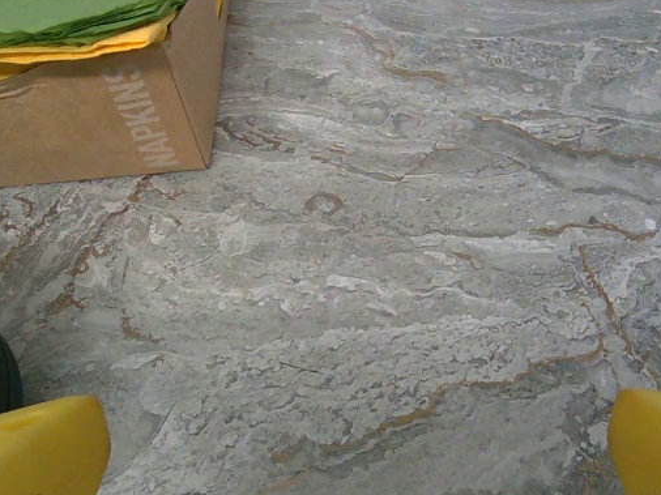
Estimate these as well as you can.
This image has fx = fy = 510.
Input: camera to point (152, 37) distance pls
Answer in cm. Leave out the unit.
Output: 15.0
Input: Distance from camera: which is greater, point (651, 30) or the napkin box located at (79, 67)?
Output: point (651, 30)
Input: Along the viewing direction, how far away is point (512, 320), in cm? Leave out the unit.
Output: 16.7
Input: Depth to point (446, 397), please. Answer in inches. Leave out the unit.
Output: 6.1
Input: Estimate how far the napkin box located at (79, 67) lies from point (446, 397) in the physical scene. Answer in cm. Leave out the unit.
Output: 15.2
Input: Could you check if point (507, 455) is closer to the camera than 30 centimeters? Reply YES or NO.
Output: YES.
